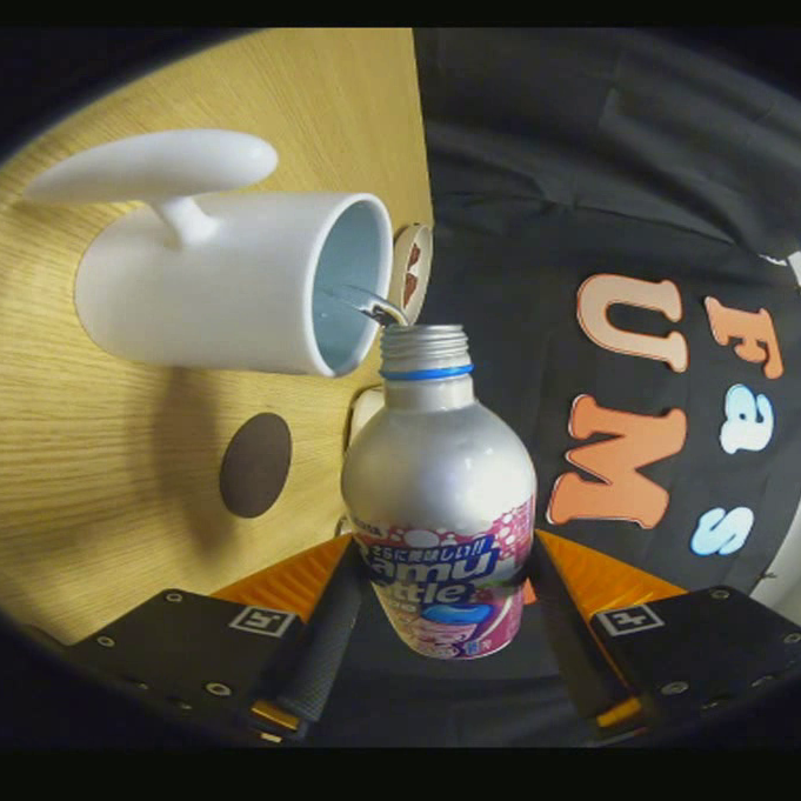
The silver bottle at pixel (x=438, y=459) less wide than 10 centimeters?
Yep.
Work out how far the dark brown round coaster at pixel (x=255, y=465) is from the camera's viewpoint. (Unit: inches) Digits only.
11.0
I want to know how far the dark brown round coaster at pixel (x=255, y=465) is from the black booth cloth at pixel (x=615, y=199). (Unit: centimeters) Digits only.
96.9
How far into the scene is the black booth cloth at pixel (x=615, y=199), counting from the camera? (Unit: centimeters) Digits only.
74.0
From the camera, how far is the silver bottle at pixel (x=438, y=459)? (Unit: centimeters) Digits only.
10.5
